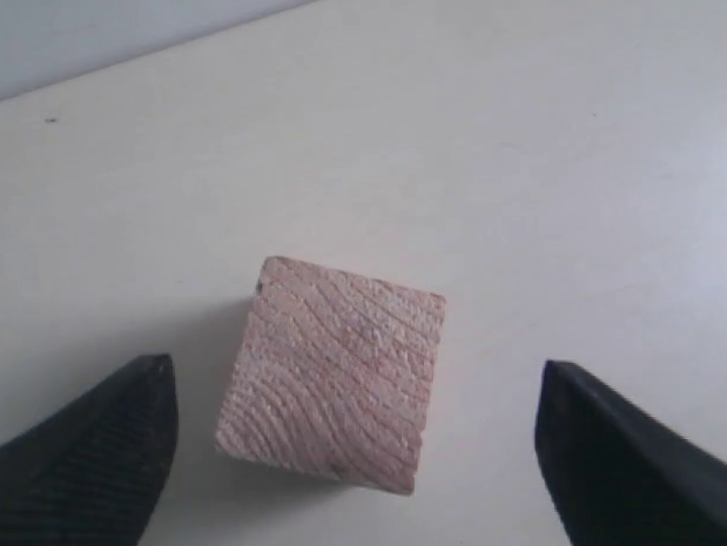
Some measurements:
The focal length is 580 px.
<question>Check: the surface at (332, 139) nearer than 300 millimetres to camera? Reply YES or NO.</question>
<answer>YES</answer>
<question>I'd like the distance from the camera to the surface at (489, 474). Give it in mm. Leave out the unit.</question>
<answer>197</answer>
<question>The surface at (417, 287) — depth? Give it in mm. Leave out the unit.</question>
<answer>209</answer>
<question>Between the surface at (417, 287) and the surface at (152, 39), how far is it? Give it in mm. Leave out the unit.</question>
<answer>132</answer>
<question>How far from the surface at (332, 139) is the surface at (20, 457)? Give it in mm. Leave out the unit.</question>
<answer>163</answer>
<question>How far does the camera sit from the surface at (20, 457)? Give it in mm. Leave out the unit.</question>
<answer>78</answer>
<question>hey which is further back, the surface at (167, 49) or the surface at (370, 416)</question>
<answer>surface at (167, 49)</answer>
